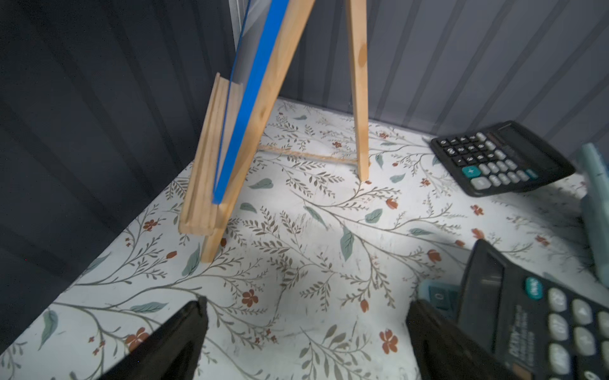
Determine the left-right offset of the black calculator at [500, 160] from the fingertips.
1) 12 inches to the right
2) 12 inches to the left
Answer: 1
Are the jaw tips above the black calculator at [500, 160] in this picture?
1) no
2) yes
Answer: 1
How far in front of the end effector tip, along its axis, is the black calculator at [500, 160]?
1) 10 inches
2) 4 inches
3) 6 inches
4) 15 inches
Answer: 1
